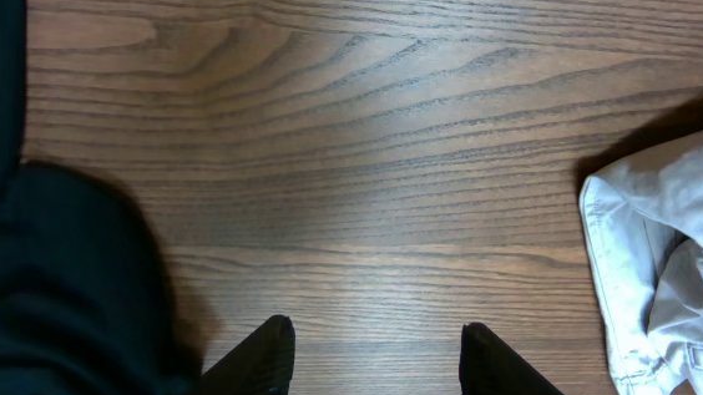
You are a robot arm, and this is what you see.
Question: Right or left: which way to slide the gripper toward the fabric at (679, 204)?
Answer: Should be right.

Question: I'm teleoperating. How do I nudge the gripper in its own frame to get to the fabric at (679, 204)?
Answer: It's 6.2 in right, 1.0 in down and 4.6 in forward in the gripper's frame.

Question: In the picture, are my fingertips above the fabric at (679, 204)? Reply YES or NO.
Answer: NO.

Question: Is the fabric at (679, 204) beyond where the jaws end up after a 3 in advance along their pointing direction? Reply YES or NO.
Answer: YES

